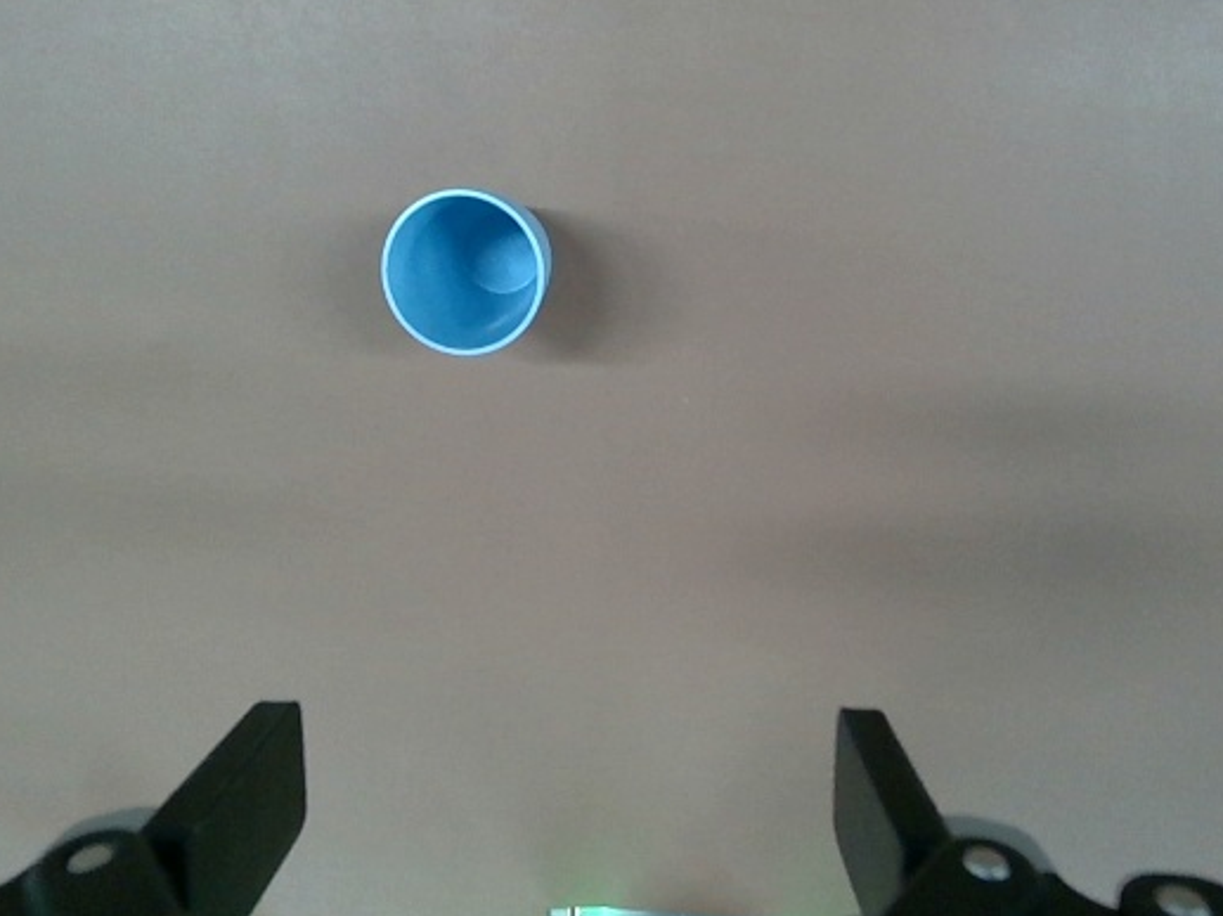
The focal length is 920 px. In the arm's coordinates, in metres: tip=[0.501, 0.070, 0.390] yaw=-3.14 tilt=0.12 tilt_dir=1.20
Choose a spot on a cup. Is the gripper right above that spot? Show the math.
Cup: at (467, 261)
Spot straight below the gripper: (641, 346)
Gap right in the image ~ -0.100 m
Gap up in the image ~ 0.052 m
Image right, in the arm's axes = (cos(yaw), sin(yaw)) = (cos(-3.14), sin(-3.14)) = (-1.000, -0.002)
Image up, in the arm's axes = (-sin(yaw), cos(yaw)) = (0.002, -1.000)
Move = gap right * image right + gap up * image up = -0.100 * (-1.000, -0.002) + 0.052 * (0.002, -1.000) = (0.100, -0.052) m
New position = tip + move = (0.501, 0.070) + (0.100, -0.052) = (0.601, 0.018) m
Length of the move = sqrt(0.100**2 + (-0.052)**2) = 0.113 m
Lined up (within 0.02 m)? 0.113 >= 0.02, so no
